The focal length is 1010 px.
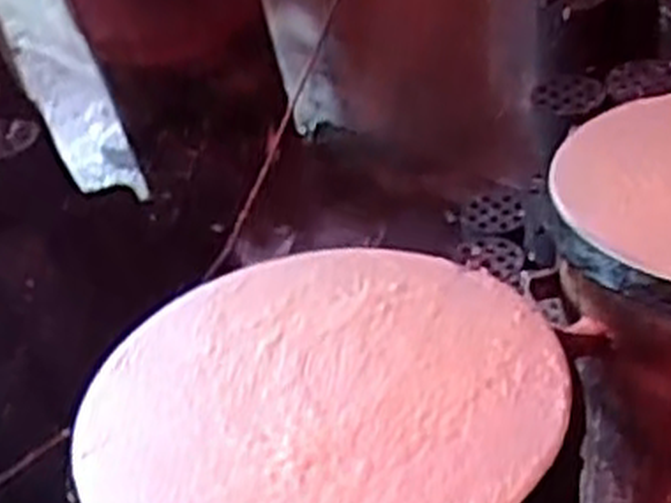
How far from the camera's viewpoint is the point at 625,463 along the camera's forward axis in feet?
3.214

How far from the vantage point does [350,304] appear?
874mm

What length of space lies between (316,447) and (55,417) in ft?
2.537

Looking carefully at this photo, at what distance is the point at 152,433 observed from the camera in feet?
2.521

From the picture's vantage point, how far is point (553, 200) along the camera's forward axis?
3.050 ft

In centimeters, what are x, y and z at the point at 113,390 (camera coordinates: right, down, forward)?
(-17.3, 11.1, 81.8)

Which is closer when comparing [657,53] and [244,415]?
[244,415]

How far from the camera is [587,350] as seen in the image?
93.1cm

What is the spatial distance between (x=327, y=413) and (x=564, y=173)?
33.5 cm

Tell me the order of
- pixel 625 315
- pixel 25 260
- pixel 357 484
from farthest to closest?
1. pixel 25 260
2. pixel 625 315
3. pixel 357 484

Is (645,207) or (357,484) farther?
(645,207)

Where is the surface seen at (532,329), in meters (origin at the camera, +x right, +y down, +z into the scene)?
(0.159, 0.062, 0.806)

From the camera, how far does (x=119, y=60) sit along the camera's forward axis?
229.7 cm

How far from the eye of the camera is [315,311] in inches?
34.52

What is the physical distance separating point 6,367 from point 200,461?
69.4cm

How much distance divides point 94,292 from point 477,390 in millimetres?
770

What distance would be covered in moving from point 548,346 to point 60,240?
801 mm

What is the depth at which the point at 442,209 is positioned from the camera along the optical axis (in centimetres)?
228.9

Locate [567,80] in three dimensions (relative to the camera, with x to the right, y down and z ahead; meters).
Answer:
(0.320, -0.234, 1.410)

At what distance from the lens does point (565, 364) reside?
2.504 ft

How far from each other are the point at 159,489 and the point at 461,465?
0.215m

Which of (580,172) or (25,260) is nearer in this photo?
(580,172)

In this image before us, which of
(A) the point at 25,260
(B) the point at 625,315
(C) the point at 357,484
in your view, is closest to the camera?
(C) the point at 357,484
